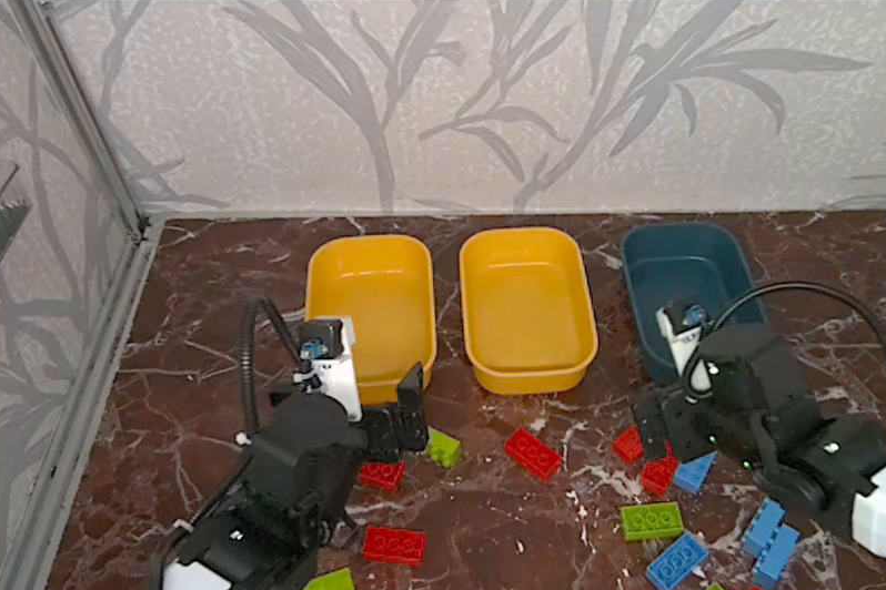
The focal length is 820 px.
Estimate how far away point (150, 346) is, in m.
1.089
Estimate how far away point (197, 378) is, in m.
1.053
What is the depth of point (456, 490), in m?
0.953
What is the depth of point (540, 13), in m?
1.021
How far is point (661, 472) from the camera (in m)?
0.947
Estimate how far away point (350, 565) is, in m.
0.896
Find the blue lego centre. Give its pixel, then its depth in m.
(677, 561), 0.883 m
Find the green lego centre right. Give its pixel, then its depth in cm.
(641, 524), 90.9 cm
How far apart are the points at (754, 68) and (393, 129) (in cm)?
49.7
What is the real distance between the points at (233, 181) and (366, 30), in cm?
33.8
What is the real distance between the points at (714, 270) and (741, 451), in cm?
53.2
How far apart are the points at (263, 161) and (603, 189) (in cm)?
50.4
